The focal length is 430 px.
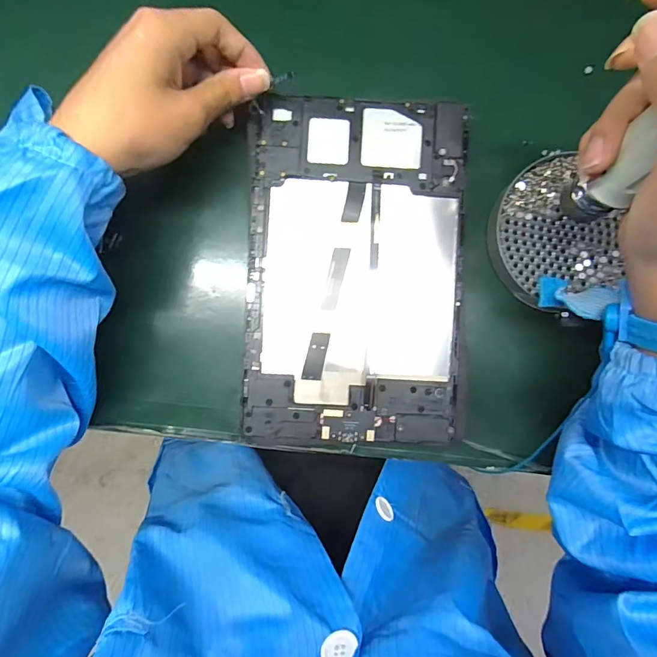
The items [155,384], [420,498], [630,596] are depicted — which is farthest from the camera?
[420,498]

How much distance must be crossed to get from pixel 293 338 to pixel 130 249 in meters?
0.146

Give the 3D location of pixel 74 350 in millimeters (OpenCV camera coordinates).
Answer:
(-150, 13, 254)

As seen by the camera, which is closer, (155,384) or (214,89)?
(214,89)

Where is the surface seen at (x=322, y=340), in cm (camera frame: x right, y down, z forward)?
(-0.4, 0.9, 30.2)

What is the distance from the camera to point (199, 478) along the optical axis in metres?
0.375

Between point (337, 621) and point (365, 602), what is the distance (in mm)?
29

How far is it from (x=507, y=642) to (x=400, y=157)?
39.1 centimetres

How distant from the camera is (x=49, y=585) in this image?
0.842 feet

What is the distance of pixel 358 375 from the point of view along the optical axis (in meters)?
0.300

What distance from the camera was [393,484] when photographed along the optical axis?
38.4 cm

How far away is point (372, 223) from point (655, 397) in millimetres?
193

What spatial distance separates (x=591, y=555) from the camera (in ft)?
0.922

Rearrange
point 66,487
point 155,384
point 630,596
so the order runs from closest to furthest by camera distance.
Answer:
point 630,596 < point 155,384 < point 66,487

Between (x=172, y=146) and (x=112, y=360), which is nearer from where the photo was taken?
(x=172, y=146)

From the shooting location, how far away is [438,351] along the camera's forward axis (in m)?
0.303

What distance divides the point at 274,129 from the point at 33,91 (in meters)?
0.142

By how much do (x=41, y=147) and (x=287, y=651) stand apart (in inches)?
11.28

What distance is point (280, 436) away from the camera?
0.980 ft

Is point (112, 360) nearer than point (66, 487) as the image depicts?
Yes

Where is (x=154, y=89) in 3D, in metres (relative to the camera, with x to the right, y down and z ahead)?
(-0.095, -0.130, 0.233)

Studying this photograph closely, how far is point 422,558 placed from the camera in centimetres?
32.5

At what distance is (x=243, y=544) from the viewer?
0.940ft
